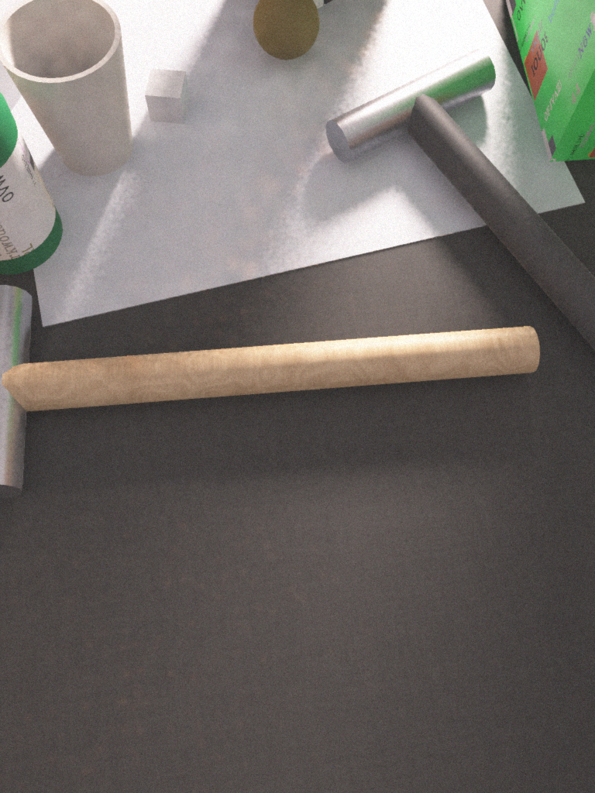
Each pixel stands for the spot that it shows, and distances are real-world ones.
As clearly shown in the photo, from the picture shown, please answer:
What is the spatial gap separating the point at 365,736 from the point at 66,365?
0.23 metres

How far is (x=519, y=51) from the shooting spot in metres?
0.50

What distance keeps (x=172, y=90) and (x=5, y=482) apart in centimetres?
25.6

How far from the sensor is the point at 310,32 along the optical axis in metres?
0.47

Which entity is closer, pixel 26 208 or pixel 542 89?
pixel 26 208

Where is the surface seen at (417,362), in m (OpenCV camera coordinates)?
(0.062, -0.017, 0.386)

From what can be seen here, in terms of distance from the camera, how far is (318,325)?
0.42m

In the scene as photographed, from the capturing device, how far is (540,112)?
472 millimetres

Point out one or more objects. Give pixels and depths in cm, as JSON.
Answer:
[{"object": "ball", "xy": [286, 27], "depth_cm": 46.0}, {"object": "cube", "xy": [167, 95], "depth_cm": 45.3}]

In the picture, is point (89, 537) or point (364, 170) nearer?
point (89, 537)

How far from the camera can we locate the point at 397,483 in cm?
38.5

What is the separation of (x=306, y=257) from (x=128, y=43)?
204 millimetres

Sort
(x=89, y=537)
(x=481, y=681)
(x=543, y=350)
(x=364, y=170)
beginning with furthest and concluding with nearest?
(x=364, y=170) > (x=543, y=350) > (x=89, y=537) > (x=481, y=681)

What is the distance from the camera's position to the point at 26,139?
18.37 inches

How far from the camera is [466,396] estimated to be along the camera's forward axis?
1.327 feet

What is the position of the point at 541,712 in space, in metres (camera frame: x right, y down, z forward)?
(0.113, 0.146, 0.344)

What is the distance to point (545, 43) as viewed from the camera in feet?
1.50

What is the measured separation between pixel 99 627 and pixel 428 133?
0.33 m
